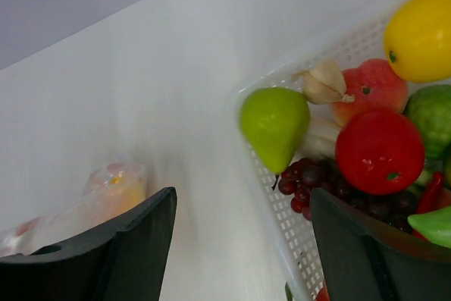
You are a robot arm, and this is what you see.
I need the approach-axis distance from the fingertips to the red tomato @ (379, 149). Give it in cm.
8.6 cm
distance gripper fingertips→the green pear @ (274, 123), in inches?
5.7 in
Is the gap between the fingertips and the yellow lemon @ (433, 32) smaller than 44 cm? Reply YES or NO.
YES
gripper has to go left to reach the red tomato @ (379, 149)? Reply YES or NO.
NO
